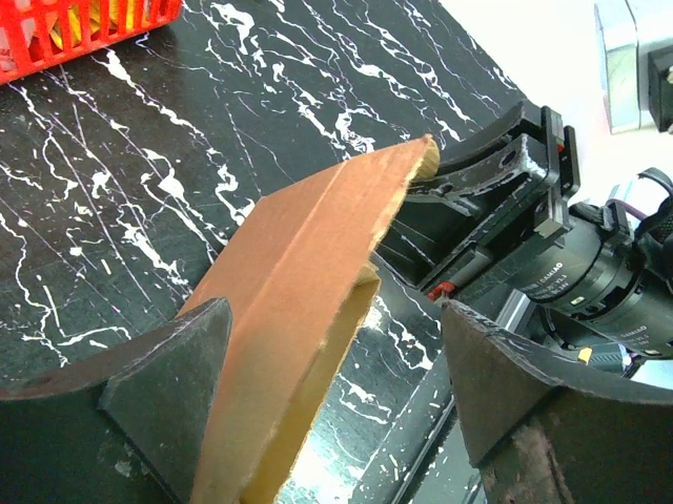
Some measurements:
The distance between the lens and the basket located at (45,34) is 26.3cm.
The separation between the fingertips and the paper box located at (296,275) measures 2.6cm.
To be in line with the basket located at (45,34), the fingertips should slide 18.9cm to the left.
